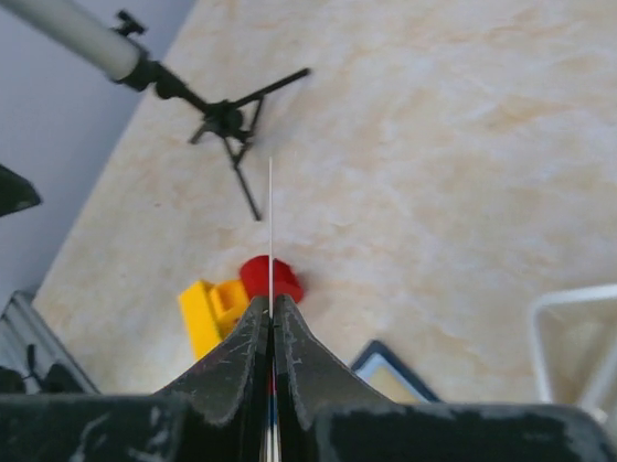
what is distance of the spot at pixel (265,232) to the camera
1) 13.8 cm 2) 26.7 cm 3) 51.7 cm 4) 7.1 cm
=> 3
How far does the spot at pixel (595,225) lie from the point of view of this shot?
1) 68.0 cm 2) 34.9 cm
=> 2
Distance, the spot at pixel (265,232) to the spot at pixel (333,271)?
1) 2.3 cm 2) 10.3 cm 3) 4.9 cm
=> 2
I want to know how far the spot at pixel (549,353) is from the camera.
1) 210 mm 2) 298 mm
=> 2
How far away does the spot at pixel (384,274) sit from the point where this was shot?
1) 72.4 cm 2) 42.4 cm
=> 2
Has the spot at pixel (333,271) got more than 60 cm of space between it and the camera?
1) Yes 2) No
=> 2
